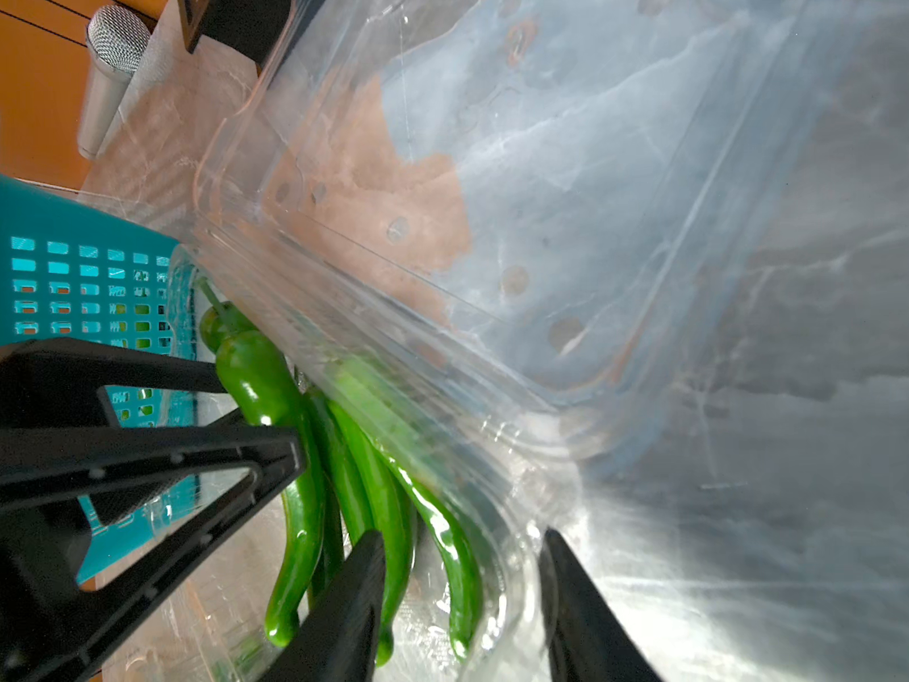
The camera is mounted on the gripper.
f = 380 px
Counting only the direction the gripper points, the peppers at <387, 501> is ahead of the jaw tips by 3.4 cm.
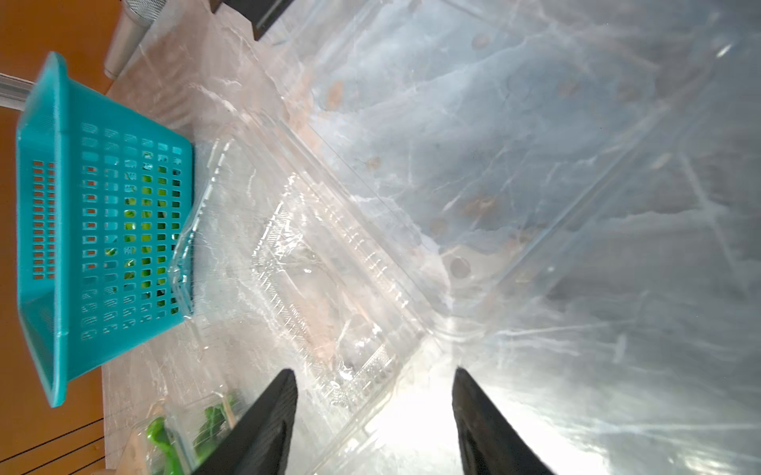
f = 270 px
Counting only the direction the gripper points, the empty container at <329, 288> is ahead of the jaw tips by 9.0 cm.
